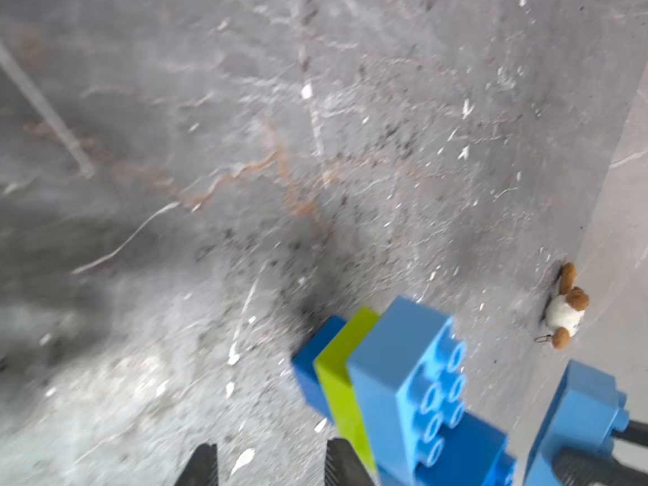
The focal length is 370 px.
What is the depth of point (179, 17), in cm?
9.6
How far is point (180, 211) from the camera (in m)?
0.111
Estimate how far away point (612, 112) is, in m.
0.472
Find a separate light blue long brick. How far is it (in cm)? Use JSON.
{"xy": [409, 380], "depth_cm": 11.1}
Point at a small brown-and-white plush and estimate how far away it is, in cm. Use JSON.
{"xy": [565, 310], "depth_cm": 49.2}
